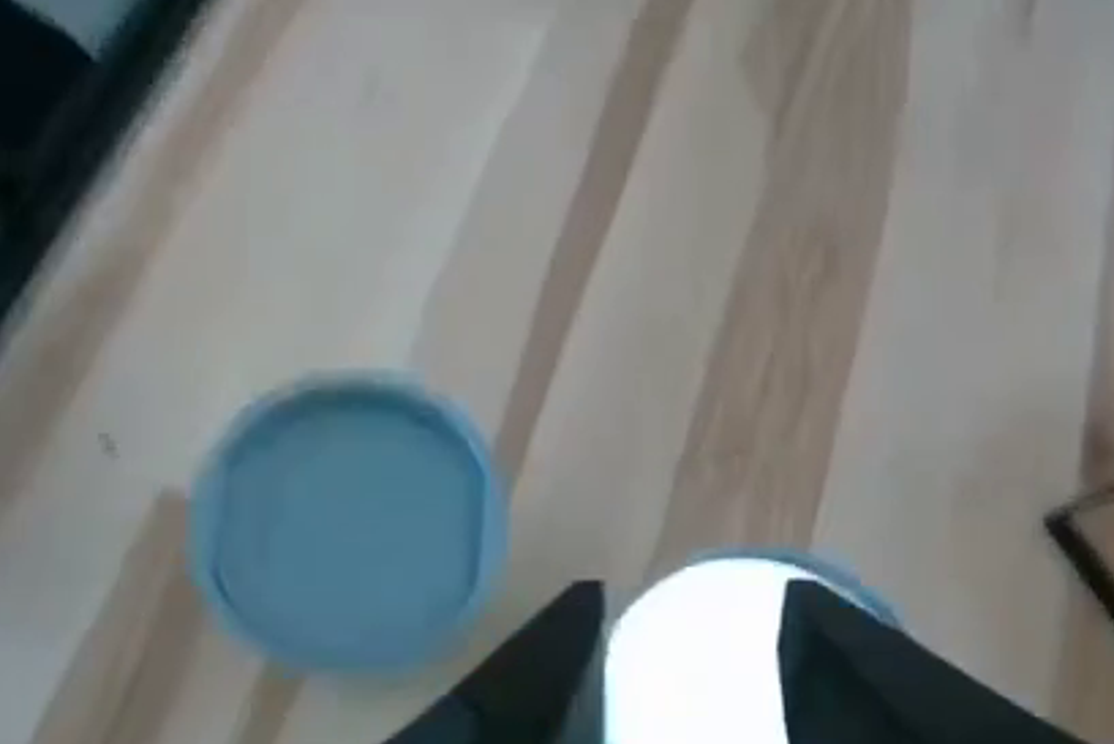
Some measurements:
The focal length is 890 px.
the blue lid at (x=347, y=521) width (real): 6.2 centimetres
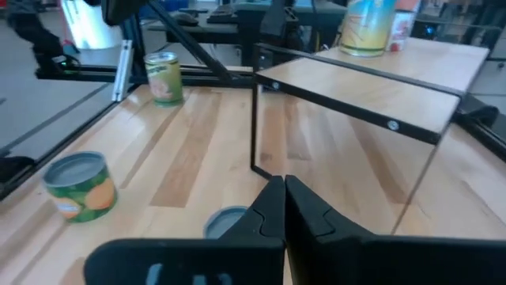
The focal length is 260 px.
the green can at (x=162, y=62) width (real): 6.6 centimetres
